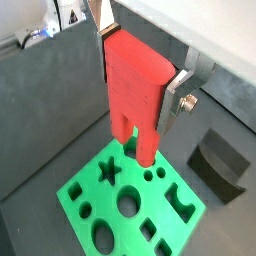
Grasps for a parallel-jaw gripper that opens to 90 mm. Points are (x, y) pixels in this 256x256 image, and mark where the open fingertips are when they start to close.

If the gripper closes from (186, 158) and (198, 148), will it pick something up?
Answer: No

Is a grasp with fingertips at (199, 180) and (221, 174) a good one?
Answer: Yes

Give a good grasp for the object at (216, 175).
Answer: [[210, 190], [225, 176]]

